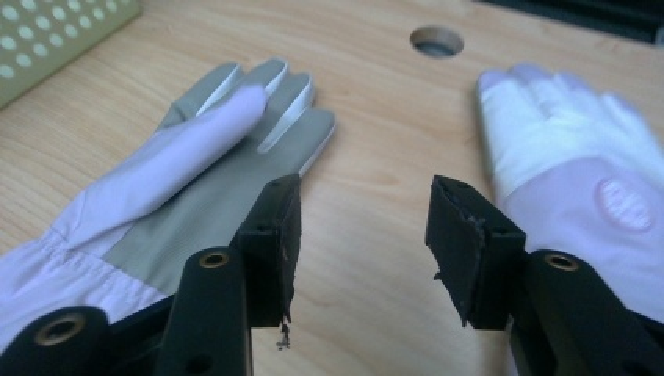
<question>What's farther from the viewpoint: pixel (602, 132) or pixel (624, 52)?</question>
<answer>Pixel (624, 52)</answer>
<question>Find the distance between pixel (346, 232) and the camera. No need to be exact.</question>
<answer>21 centimetres</answer>
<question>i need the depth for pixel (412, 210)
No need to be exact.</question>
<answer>22 centimetres</answer>
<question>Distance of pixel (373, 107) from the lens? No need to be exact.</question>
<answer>27 centimetres</answer>
